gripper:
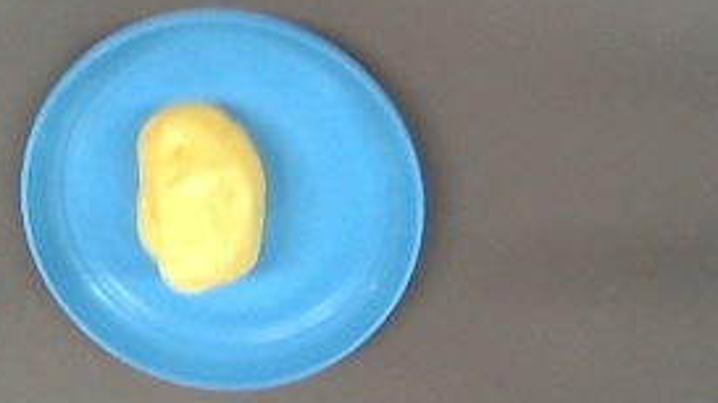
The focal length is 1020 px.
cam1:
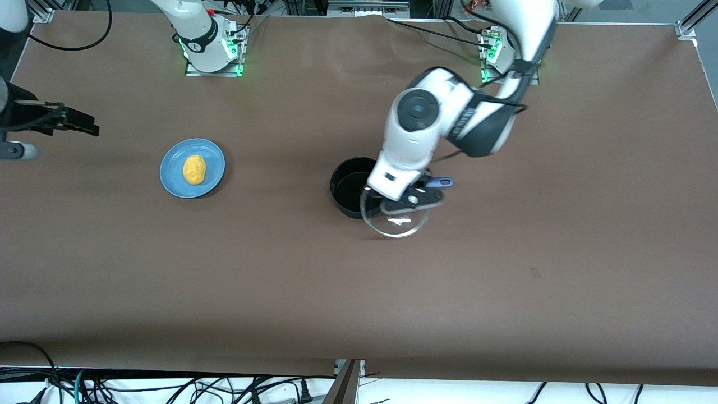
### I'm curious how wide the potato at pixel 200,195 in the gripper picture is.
0.059 metres

